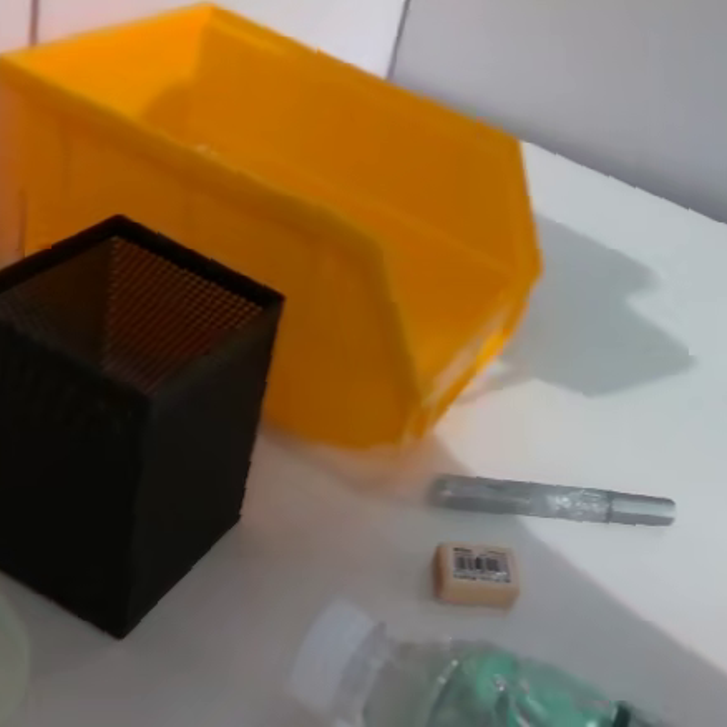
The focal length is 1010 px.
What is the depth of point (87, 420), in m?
0.306
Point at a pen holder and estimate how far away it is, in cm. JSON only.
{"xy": [103, 412], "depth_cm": 30.2}
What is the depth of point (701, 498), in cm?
49.5
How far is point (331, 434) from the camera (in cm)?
44.5
